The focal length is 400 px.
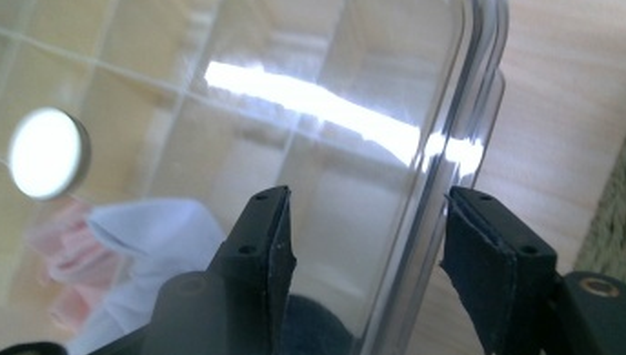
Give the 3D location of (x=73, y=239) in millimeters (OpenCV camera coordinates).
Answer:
(-104, 27, 176)

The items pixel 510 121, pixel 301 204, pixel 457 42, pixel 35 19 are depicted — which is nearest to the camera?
pixel 457 42

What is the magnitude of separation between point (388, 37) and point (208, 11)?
0.374 feet

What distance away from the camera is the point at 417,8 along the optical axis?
0.16 m

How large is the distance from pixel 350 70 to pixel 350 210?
0.07m

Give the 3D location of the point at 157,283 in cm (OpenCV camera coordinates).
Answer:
(-6.3, 4.3, 16.3)

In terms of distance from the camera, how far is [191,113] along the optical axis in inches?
7.38

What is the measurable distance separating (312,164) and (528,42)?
117 mm

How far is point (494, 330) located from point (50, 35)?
0.26 m

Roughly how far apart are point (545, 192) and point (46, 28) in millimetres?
269

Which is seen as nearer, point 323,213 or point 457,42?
point 457,42

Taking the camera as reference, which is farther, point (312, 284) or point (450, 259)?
point (312, 284)

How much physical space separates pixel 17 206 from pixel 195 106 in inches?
4.98

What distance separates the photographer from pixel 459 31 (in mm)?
116

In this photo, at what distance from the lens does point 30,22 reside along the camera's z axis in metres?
0.22

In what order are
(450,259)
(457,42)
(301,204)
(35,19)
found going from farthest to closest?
(35,19)
(301,204)
(457,42)
(450,259)

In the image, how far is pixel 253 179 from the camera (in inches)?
8.42

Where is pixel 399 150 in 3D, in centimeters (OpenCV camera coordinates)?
(4.2, -1.3, 19.0)

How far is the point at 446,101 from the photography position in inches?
4.39

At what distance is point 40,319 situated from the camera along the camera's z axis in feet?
0.63

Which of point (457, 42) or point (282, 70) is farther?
point (282, 70)

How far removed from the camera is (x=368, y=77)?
19.8 cm

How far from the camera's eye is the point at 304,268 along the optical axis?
0.656 feet
